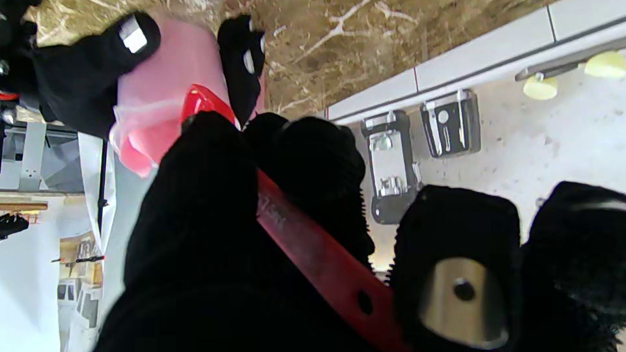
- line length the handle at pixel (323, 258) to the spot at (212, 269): 2 cm
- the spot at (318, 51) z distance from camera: 51 cm
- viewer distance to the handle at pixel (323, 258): 8 cm
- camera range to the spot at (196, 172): 8 cm
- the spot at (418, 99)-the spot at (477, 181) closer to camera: The spot at (477, 181)
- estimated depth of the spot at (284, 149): 9 cm
